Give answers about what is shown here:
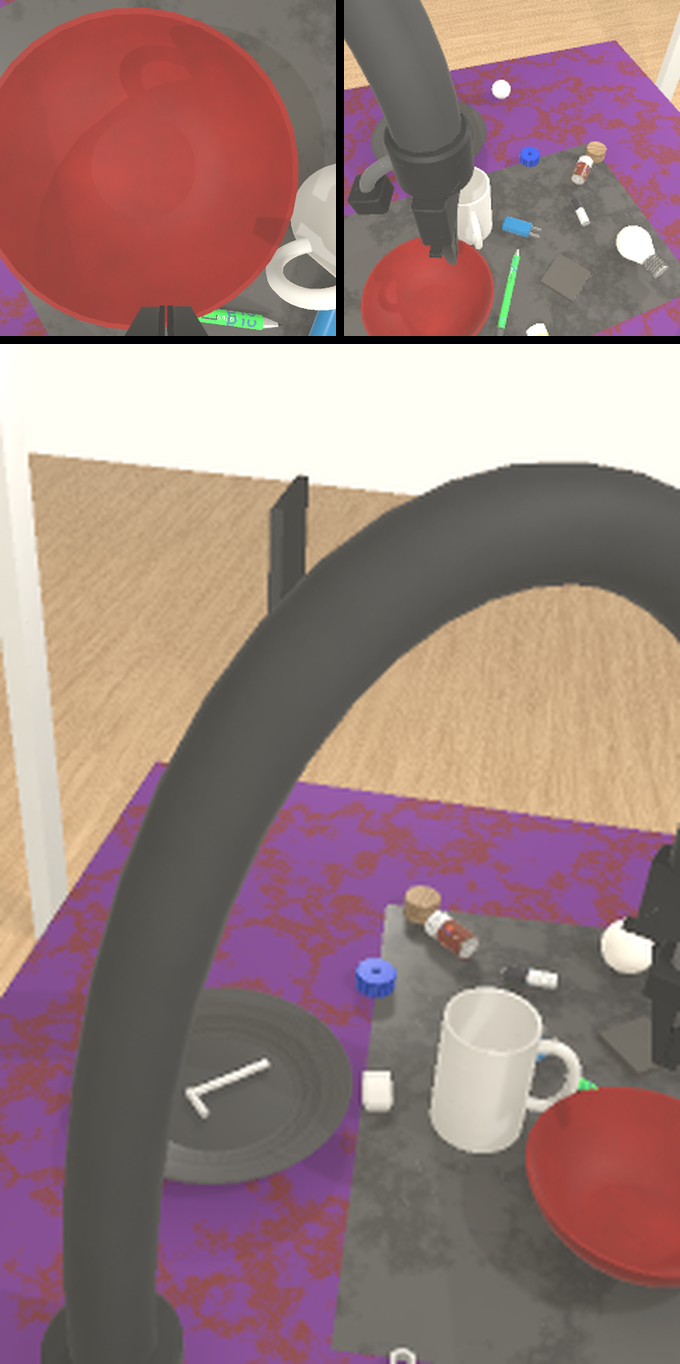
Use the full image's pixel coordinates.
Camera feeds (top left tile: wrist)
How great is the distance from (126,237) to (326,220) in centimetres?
12.9

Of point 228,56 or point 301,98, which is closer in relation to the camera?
point 228,56

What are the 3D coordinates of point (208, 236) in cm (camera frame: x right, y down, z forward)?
(2.7, 4.6, 22.8)

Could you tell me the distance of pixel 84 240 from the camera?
228mm

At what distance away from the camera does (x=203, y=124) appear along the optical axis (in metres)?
0.231

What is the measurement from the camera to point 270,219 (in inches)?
7.85

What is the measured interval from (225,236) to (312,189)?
66mm

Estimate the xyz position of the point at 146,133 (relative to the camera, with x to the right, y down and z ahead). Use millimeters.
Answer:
(-15, -23, 235)

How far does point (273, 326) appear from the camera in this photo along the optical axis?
248 millimetres

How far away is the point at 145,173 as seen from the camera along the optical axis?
0.238 m

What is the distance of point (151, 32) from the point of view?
19.0 cm

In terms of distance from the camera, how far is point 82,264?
0.219 metres

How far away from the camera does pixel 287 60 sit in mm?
235

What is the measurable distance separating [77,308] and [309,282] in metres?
0.168

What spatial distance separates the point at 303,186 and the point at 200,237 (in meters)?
0.082

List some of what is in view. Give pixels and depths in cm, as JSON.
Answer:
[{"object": "plug", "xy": [330, 334], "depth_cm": 23.7}, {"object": "bowl", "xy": [135, 166], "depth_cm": 23.7}]
